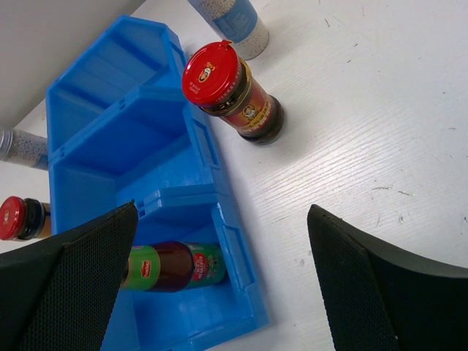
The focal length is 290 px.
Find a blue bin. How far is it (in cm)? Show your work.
Pixel: (129, 140)
Edges: (53, 219), (222, 163)
Size in pixels = √((222 − 53)² + (219 − 163)²) = 178 px
Actual size ≈ 25.2 cm
Distance from the camera = focal length × actual size ÷ size in pixels = 290 × 25.2 ÷ 178 = 41.1 cm
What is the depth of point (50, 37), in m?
0.63
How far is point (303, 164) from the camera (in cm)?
35.1
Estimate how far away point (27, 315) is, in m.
0.07
